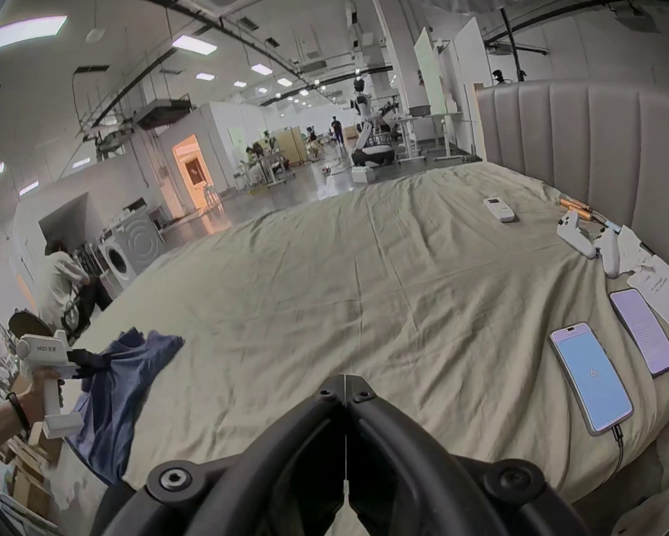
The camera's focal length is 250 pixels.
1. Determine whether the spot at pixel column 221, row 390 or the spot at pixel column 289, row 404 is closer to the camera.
the spot at pixel column 289, row 404
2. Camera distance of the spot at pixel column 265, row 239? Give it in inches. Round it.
approx. 33 inches
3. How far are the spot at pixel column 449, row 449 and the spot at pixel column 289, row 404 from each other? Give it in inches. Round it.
approx. 8 inches
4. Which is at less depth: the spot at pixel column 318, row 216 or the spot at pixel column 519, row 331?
the spot at pixel column 519, row 331
